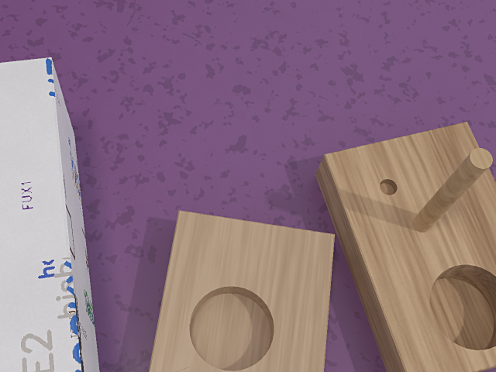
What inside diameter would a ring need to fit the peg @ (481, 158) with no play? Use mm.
7

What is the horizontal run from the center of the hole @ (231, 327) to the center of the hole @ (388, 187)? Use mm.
81

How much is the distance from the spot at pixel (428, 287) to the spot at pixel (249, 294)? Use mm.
65

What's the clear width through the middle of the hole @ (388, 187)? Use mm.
7

